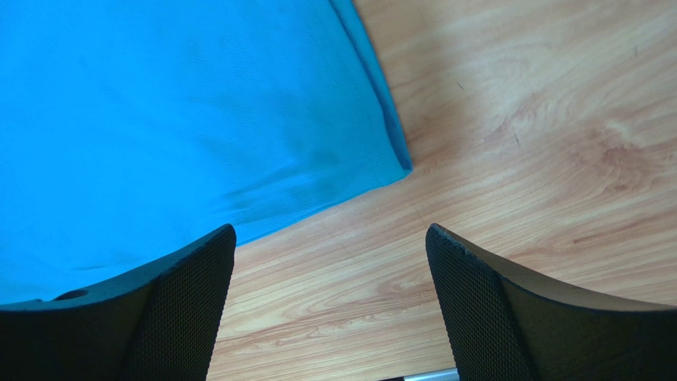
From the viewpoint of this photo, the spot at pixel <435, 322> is 22.5 cm away.
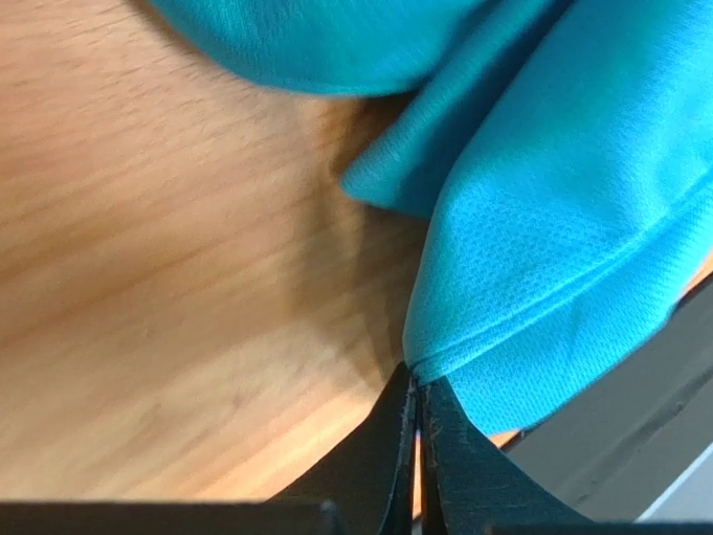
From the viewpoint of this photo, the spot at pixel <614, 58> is 12.1 cm away.
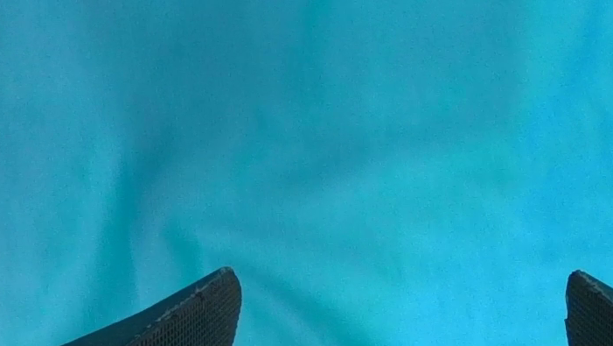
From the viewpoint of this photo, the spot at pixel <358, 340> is 24.4 cm away.
